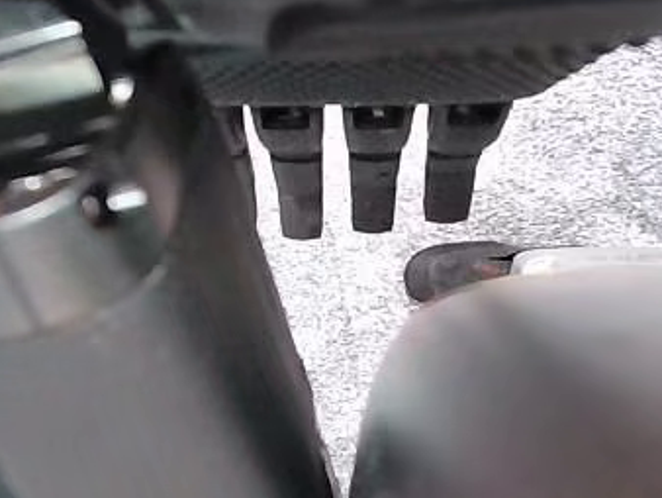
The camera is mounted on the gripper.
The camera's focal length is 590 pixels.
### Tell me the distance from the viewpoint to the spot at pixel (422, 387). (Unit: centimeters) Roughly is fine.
about 11 centimeters

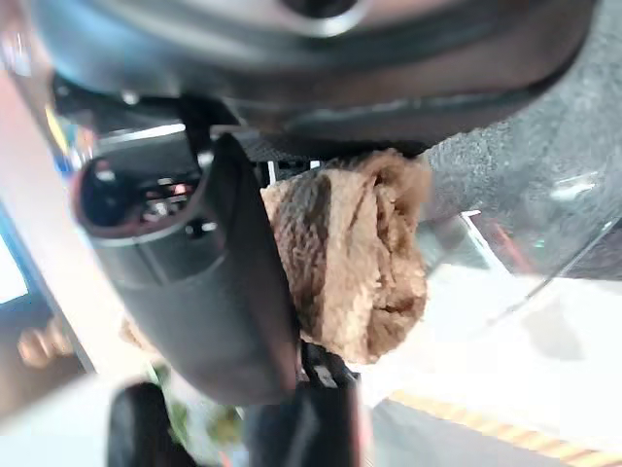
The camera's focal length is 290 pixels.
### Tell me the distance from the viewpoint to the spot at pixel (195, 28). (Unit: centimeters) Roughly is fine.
about 4 centimeters

